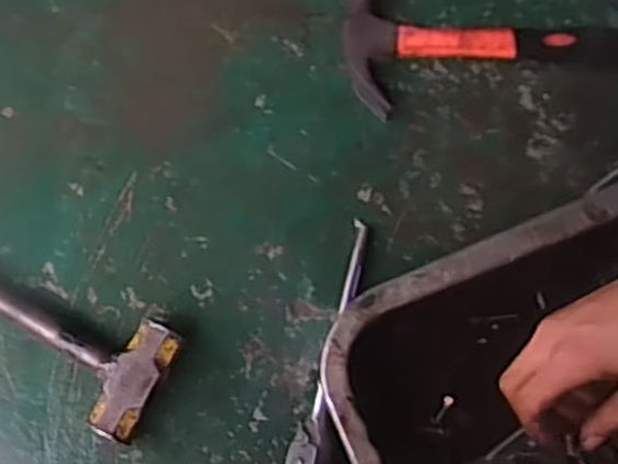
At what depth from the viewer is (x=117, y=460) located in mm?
670

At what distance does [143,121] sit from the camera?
2.514ft

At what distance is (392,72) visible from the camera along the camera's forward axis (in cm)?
75.6

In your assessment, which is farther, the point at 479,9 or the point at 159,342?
the point at 479,9

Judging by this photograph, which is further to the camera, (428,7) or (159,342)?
(428,7)

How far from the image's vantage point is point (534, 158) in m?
0.746

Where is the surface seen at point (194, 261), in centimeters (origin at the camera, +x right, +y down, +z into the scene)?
(-11.0, 2.8, 72.0)

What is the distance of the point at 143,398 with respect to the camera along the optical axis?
0.645 metres

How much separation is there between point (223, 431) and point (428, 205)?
278 millimetres

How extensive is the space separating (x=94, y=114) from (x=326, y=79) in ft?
0.732

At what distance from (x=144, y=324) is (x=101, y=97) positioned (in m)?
0.237

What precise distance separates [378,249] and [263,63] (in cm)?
20.8

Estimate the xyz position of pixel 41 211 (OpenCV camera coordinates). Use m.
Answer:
(-0.263, -0.022, 0.722)

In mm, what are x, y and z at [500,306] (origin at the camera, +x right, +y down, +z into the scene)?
(173, 74, 763)

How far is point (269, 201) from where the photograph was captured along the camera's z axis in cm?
74.0

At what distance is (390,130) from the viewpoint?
74.7 cm

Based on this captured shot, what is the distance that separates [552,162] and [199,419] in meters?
0.387

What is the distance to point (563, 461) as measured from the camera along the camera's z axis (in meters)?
0.549

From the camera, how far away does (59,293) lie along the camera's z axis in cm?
69.6

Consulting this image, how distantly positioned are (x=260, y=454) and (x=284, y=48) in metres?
0.381

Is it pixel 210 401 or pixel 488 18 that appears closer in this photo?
pixel 210 401
